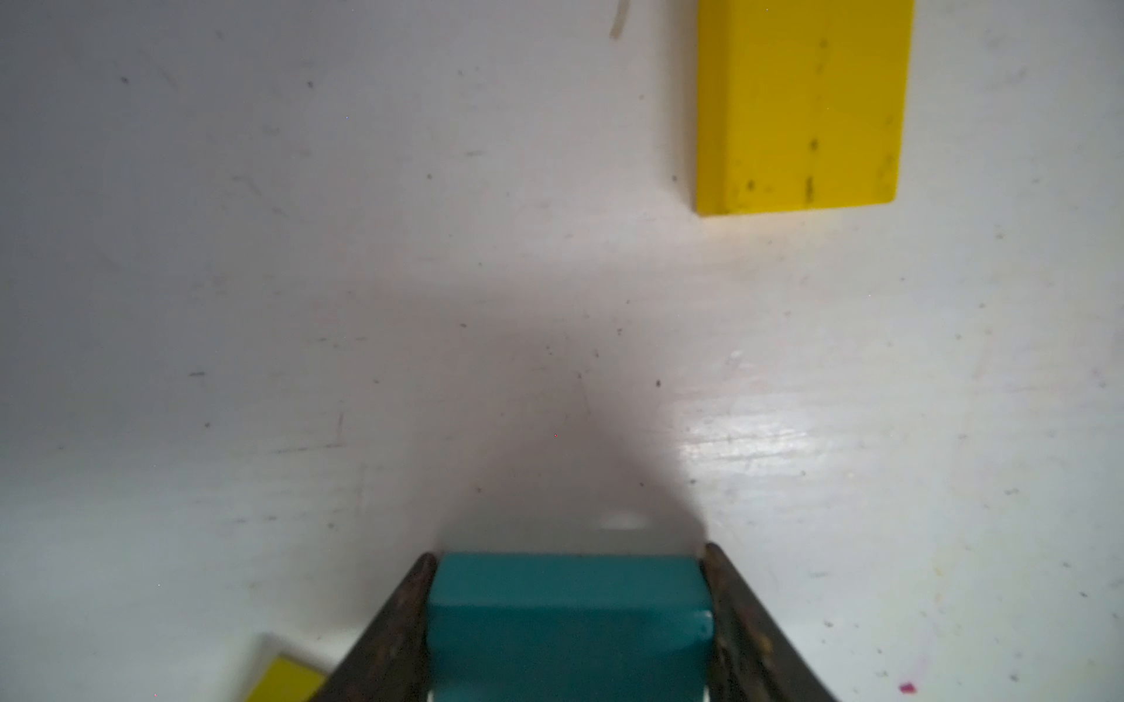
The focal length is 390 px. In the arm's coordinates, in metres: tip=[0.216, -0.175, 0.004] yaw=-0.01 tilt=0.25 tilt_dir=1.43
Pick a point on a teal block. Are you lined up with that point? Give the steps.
Teal block: pixel (544, 627)
Spot straight below the gripper: (559, 566)
Gap right in the image ≈ -0.003 m
Gap up in the image ≈ 0.002 m
Image right, in the arm's axes = (cos(yaw), sin(yaw)) = (cos(-0.01), sin(-0.01)) = (1.000, -0.010)
Image up, in the arm's axes = (-sin(yaw), cos(yaw)) = (0.010, 1.000)
Move = gap right × image right + gap up × image up = -0.003 × (1.000, -0.010) + 0.002 × (0.010, 1.000) = (-0.003, 0.002) m
Goal = tip + move = (0.216, -0.175) + (-0.003, 0.002) = (0.213, -0.173) m
Length of the move = √((-0.003)² + 0.002²) = 0.004 m
Lined up (within 0.02 m)? 0.004 < 0.02, so yes
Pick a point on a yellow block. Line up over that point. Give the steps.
Yellow block: pixel (802, 64)
Spot straight below the gripper: (559, 566)
Gap right in the image ≈ 0.035 m
Gap up in the image ≈ 0.094 m
Image right, in the arm's axes = (cos(yaw), sin(yaw)) = (cos(-0.01), sin(-0.01)) = (1.000, -0.010)
Image up, in the arm's axes = (-sin(yaw), cos(yaw)) = (0.010, 1.000)
Move = gap right × image right + gap up × image up = 0.035 × (1.000, -0.010) + 0.094 × (0.010, 1.000) = (0.036, 0.094) m
Goal = tip + move = (0.216, -0.175) + (0.036, 0.094) = (0.252, -0.081) m
Length of the move = √(0.036² + 0.094²) = 0.101 m
Lined up before the move (within 0.02 m)? 0.101 ≥ 0.02, so no
